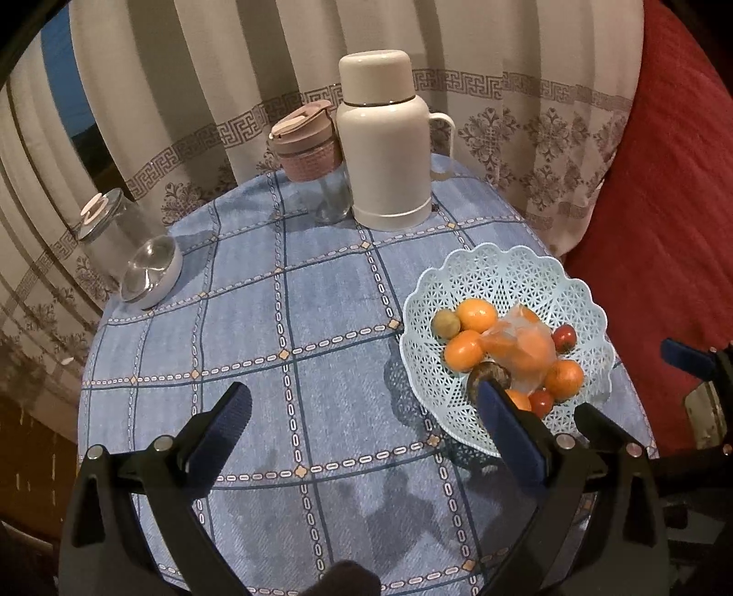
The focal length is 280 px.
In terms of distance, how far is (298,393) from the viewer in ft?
0.907

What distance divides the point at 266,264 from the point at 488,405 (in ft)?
1.185

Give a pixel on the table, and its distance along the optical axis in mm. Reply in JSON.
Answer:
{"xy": [320, 321], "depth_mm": 321}

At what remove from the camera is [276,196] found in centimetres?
46.8

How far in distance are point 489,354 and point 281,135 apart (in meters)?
0.332

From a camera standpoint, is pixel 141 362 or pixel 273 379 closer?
pixel 273 379

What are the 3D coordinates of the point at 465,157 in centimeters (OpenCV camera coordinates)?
(22.6, -32.1, 54.2)

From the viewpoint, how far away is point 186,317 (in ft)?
1.173

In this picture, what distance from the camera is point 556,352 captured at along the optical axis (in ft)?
0.763

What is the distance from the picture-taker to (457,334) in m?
0.258

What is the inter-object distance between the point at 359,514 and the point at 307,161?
0.391 meters

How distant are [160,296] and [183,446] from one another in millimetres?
438

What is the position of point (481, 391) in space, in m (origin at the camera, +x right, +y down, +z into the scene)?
(0.050, 0.038, 0.109)

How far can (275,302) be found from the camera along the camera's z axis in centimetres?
34.4

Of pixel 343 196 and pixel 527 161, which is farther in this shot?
pixel 527 161

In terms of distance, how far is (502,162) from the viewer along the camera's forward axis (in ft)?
2.045

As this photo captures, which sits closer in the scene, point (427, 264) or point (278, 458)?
point (278, 458)

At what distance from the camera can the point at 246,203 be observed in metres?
0.460
